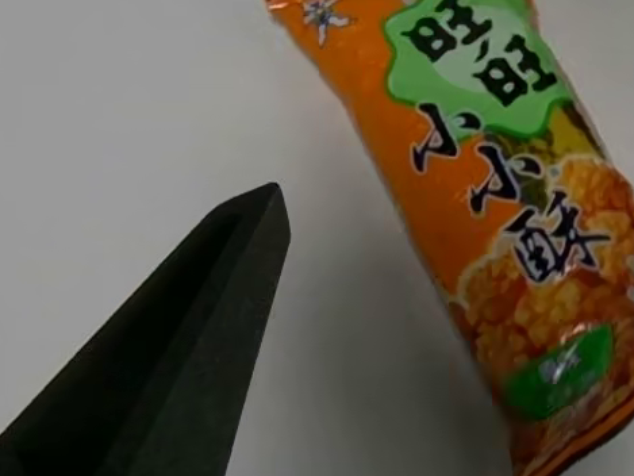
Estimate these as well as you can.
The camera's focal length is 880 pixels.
As far as I can tell, the point at <91, 276> is 32.1 centimetres from the camera.
Measured from the camera, the closer of the point at <38, 206> and the point at <572, 383> is the point at <572, 383>.
Checking the point at <598, 359> against the point at <98, 15>, the farther from the camera turns out to be the point at <98, 15>.
Between the point at <576, 179> and the point at <123, 27>, the lens is nearest to the point at <576, 179>.
In the real scene, the point at <576, 179> and the point at <598, 359> are separated by 6.3 centimetres, point to point.
Measured in 3D, the distance from the point at <38, 206> to the point at <123, 27> is 7.7 centimetres.
The distance of the point at <572, 383> from the point at <91, 276> is about 16.4 centimetres.
